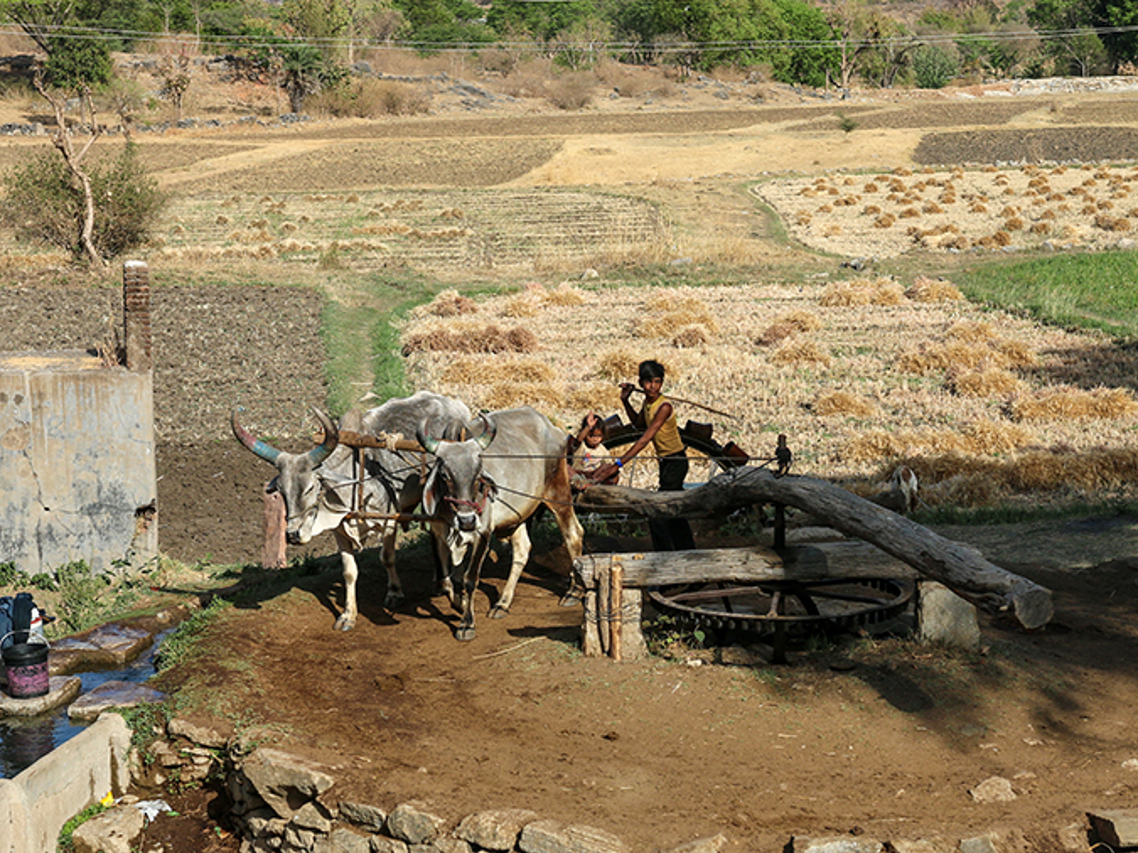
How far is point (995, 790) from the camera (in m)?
9.172
